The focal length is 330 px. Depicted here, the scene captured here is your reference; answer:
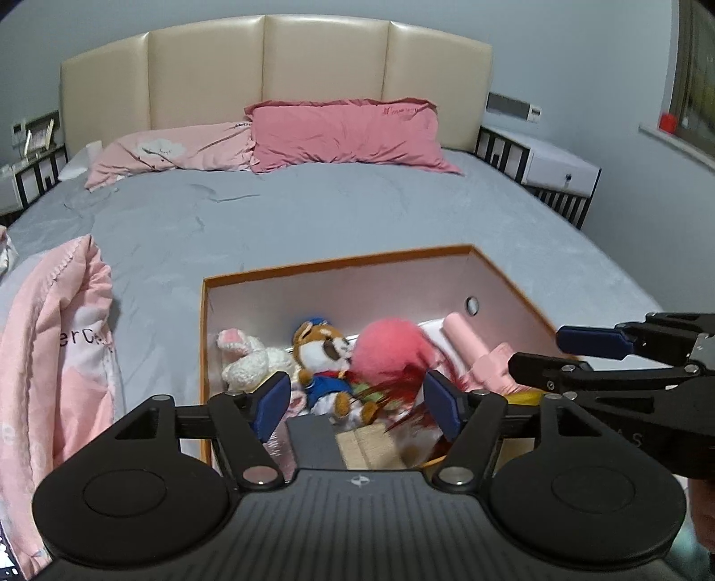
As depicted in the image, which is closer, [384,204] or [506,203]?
[384,204]

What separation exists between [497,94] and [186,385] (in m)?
1.643

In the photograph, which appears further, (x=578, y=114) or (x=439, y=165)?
(x=578, y=114)

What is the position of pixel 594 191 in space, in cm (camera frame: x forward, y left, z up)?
(121.2, -108.8, 50.6)

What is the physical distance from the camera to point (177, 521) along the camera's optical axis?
0.042 metres

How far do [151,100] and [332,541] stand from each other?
1474 mm

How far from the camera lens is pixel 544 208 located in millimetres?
899

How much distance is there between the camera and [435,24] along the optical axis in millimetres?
1016

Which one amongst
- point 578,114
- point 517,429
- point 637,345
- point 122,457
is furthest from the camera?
point 578,114

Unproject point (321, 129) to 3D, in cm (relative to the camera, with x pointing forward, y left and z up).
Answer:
(101.0, 12.7, 56.9)

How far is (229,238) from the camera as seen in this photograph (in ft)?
1.906

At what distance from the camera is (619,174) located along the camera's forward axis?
1114mm

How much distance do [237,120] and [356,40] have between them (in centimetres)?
55.6

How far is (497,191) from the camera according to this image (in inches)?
37.21

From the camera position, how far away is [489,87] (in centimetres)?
123.6

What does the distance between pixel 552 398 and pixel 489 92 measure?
63.99 inches

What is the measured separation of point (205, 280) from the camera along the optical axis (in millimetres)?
289

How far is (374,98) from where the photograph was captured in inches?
45.48

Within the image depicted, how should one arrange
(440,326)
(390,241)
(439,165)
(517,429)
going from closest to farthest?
(517,429), (440,326), (390,241), (439,165)

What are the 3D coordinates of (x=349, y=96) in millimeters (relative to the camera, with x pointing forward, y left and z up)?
(1133, 41, 795)

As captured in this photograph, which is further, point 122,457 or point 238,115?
point 238,115

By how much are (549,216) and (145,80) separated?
153.2 centimetres

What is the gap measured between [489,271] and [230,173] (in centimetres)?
80.4
